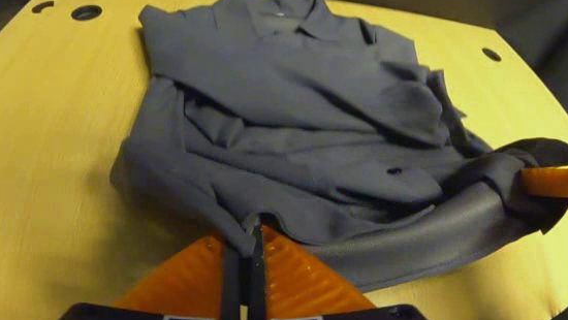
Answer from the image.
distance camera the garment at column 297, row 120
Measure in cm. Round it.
~33 cm

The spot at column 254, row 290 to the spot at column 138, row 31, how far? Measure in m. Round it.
~0.44 m

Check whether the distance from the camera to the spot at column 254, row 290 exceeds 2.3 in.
yes

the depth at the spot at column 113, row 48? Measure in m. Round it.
~0.37 m

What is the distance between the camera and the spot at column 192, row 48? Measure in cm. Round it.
~34 cm

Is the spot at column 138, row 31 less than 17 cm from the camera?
no

